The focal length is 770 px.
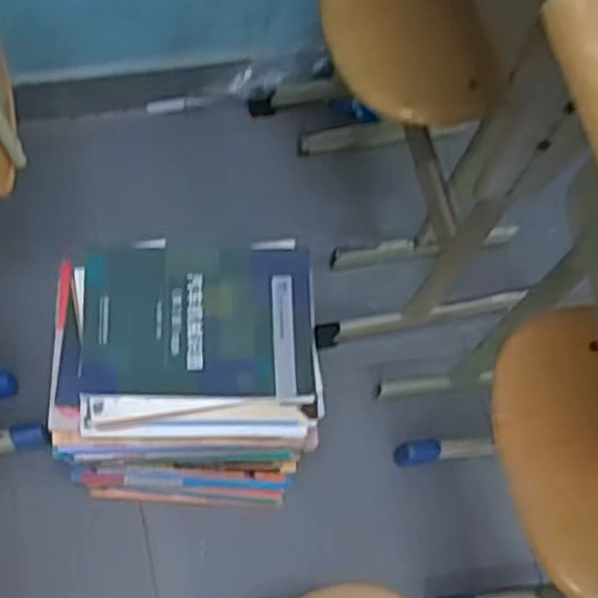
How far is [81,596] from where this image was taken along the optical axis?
1081 millimetres

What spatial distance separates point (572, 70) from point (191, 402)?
459mm

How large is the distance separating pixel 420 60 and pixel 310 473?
0.603 m

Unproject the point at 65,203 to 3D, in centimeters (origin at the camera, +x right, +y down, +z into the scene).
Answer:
(-38.4, -15.1, 126.6)

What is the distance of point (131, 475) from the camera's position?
41.15 inches

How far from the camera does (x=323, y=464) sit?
1.246 metres

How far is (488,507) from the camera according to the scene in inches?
48.47

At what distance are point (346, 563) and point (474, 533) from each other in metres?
0.204

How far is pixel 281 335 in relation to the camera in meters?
0.881

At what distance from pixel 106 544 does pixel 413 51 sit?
81.0 cm

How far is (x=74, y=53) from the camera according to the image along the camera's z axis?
1.369 meters

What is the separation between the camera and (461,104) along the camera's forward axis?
3.708 ft

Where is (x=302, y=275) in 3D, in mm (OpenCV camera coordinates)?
(-1, -20, 918)

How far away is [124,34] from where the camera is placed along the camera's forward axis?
1.381m

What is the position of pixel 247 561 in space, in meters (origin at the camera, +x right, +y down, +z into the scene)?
(-0.079, 0.413, 1.166)

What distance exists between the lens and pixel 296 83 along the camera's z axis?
4.979 feet

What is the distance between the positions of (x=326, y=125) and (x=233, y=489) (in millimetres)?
776
